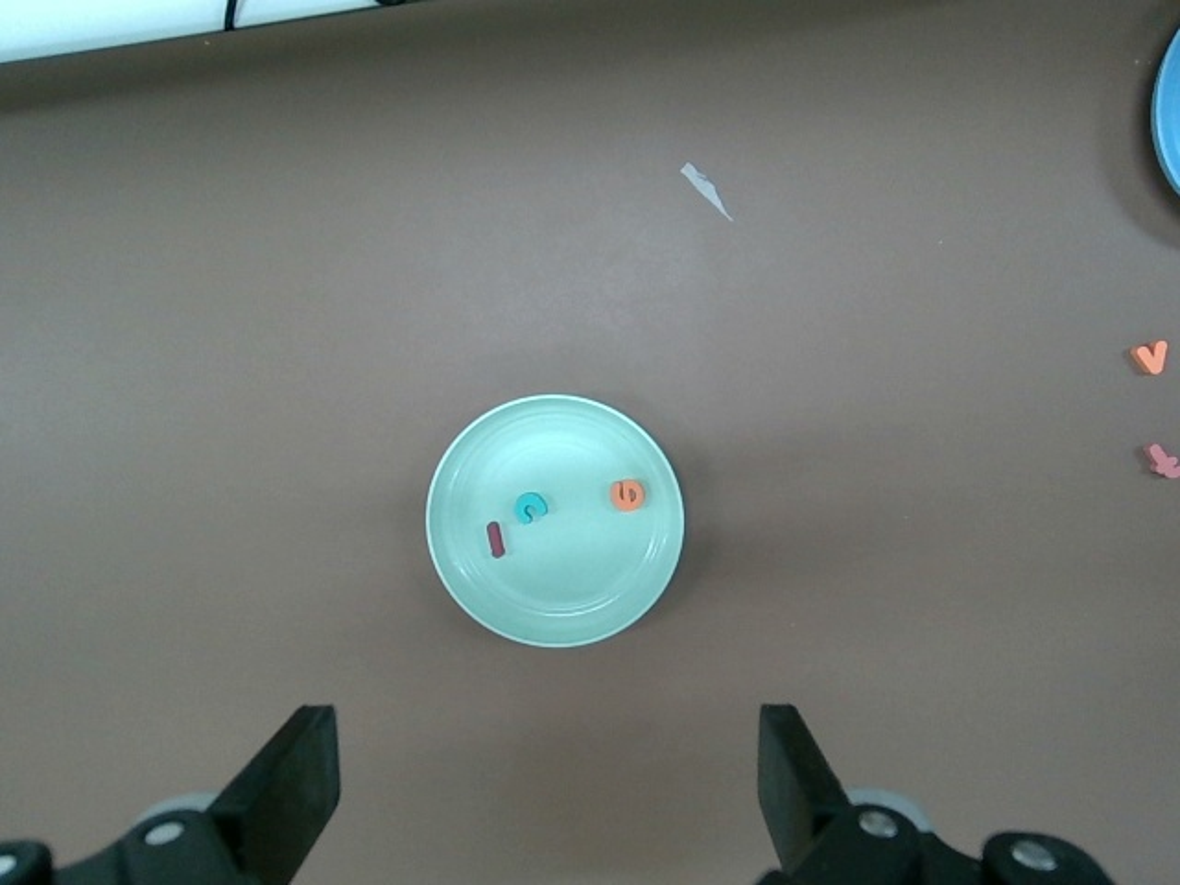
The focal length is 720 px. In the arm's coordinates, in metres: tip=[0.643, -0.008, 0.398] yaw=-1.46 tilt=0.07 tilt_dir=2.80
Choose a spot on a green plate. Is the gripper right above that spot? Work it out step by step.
Green plate: at (552, 445)
Where the gripper would land: (599, 451)
Offset right in the image ~ -0.038 m
Offset up in the image ~ 0.005 m
Image right, in the arm's axes = (cos(yaw), sin(yaw)) = (cos(-1.46), sin(-1.46)) = (0.111, -0.994)
Image up, in the arm's axes = (-sin(yaw), cos(yaw)) = (0.994, 0.111)
Move = offset right * image right + offset up * image up = -0.038 * (0.111, -0.994) + 0.005 * (0.994, 0.111) = (0.001, 0.038) m
Goal = tip + move = (0.643, -0.008) + (0.001, 0.038) = (0.644, 0.030) m
Distance to move = sqrt(0.001**2 + 0.038**2) = 0.038 m
Lined up (within 0.02 m)? 0.038 >= 0.02, so no
